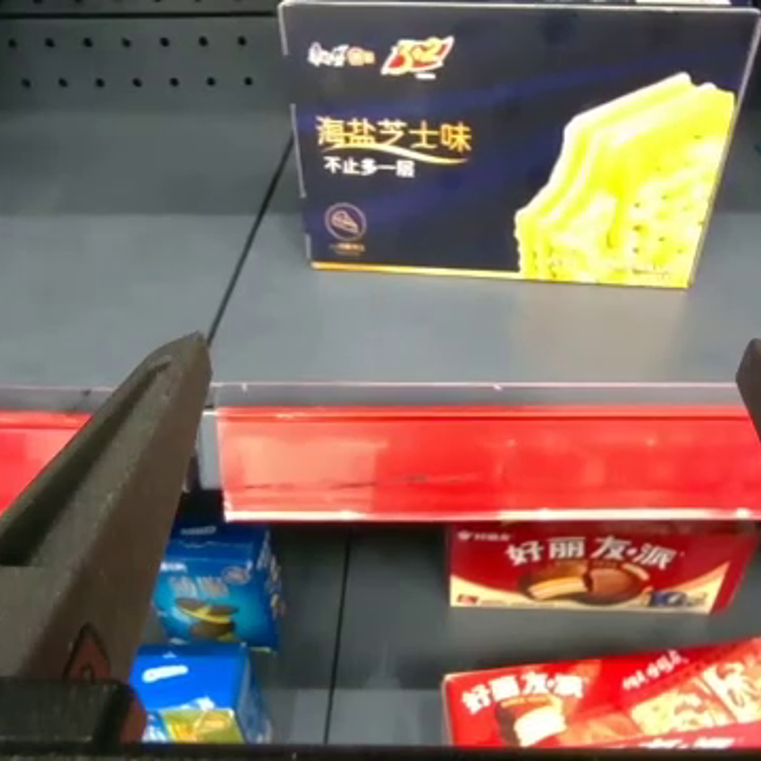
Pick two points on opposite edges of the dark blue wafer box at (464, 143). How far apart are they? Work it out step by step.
Actual size ≈ 17.1 cm
Opposite edges: (297, 143), (728, 143)
Size in pixels = 728 − 297 = 431 px
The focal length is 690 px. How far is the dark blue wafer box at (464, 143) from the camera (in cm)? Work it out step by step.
Depth = focal length × actual size ÷ size in pixels = 690 × 17.1 ÷ 431 = 27.4 cm
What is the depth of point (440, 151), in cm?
27.4
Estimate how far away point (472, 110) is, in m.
0.264
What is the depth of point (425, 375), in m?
0.259
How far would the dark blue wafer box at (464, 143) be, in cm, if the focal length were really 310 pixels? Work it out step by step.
Depth = focal length × actual size ÷ size in pixels = 310 × 17.1 ÷ 431 = 12.3 cm
